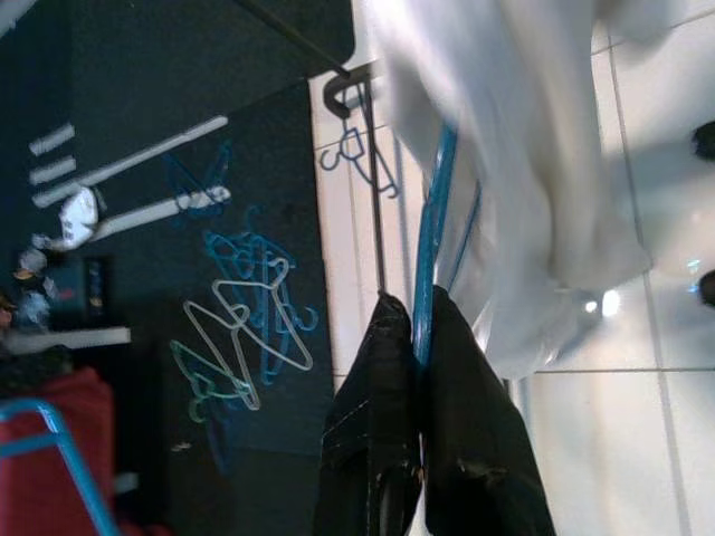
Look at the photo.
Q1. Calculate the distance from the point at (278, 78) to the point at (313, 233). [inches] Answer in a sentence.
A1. The vector from the point at (278, 78) to the point at (313, 233) has a length of 17.0 inches.

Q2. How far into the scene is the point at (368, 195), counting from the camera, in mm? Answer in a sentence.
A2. In camera coordinates, the point at (368, 195) has a depth of 1027 millimeters.

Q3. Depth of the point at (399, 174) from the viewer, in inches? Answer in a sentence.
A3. Seen from the camera, the point at (399, 174) lies at a depth of 39.2 inches.

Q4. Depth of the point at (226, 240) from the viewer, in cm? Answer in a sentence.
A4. The point at (226, 240) lies at roughly 122.2 centimeters from the camera.

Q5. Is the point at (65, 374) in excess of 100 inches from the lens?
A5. nope

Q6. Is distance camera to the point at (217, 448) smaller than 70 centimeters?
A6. nope

